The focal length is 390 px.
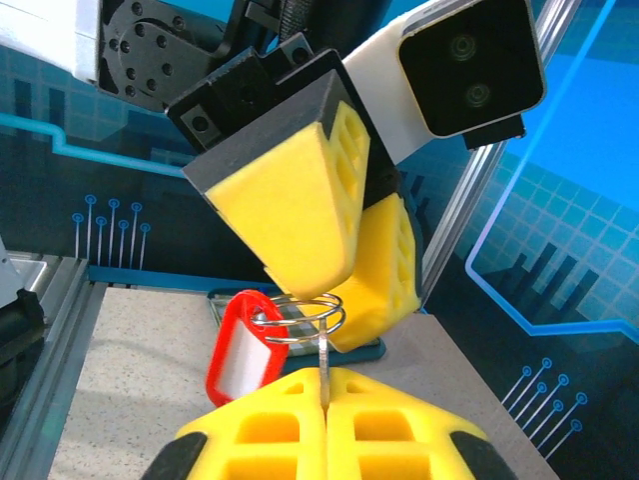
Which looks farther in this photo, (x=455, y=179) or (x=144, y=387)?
(x=455, y=179)

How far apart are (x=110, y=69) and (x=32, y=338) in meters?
0.339

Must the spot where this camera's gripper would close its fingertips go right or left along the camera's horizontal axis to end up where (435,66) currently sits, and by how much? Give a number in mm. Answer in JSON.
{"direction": "right", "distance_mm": 41}

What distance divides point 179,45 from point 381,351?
2.136 feet

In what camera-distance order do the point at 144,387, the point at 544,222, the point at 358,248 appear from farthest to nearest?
the point at 544,222, the point at 144,387, the point at 358,248

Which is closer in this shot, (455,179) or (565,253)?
(565,253)

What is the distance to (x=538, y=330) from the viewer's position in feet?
2.250

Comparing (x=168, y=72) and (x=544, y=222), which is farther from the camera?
(x=544, y=222)

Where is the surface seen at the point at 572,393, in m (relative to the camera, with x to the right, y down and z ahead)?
(0.400, 0.238, 0.616)

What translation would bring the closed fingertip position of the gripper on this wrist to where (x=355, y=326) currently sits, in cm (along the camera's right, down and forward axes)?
(0.8, -1.3, 1.2)

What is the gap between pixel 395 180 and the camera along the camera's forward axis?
149 millimetres

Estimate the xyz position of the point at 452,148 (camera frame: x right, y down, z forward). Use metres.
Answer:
(0.276, -0.200, 0.818)

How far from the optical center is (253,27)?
0.679 feet

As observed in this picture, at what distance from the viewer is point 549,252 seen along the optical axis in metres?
0.691

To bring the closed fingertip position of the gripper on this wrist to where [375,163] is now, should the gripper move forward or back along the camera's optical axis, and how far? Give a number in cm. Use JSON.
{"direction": "forward", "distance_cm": 6.3}

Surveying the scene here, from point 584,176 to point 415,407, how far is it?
28.82 inches

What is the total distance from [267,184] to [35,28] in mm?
231

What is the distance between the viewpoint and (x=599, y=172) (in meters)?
0.629

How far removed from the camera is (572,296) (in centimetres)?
64.0

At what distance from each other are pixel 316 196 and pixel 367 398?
4.4 cm

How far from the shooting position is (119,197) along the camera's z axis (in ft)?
2.230

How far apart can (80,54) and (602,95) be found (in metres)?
0.749

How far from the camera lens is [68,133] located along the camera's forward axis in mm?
609

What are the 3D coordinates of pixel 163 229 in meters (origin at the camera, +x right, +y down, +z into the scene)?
(-0.296, -0.027, 0.732)

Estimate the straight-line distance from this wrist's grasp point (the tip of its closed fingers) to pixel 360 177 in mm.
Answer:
57

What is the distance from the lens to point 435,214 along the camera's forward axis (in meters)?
0.895

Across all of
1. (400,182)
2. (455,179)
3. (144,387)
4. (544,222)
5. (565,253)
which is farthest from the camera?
(455,179)
